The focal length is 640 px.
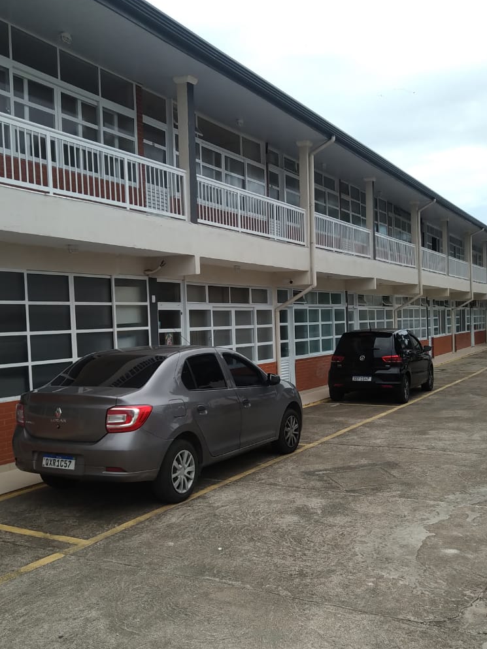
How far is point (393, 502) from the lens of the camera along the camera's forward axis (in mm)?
6499

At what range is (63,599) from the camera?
4.19 m

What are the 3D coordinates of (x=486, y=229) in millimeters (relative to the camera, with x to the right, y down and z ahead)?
(12218, -4763, 32916)

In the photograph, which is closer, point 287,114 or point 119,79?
point 119,79

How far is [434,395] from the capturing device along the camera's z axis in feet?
51.9

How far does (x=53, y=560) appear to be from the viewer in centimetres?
494

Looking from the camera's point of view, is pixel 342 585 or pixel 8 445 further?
pixel 8 445

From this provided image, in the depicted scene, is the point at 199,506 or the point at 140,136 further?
the point at 140,136

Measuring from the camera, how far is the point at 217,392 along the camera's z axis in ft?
23.6

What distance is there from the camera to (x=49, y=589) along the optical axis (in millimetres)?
4371

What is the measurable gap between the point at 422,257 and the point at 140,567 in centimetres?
2122

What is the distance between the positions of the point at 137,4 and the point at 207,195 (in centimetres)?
376

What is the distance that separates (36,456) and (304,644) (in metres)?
3.54

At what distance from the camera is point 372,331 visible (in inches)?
565

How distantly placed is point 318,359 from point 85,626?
14.5 metres

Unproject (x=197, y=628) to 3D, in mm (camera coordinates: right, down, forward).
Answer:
(-279, 1828, 3775)

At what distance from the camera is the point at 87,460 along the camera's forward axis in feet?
19.3

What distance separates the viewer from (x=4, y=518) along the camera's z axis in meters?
6.17

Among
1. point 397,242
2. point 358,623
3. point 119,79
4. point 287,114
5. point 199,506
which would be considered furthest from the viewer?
point 397,242

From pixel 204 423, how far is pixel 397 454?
3.32 m

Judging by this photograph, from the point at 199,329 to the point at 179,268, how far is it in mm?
2422

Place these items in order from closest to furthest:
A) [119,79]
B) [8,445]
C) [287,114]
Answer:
[8,445], [119,79], [287,114]

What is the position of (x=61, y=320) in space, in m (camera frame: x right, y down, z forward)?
(-2.75, -0.06, 9.54)
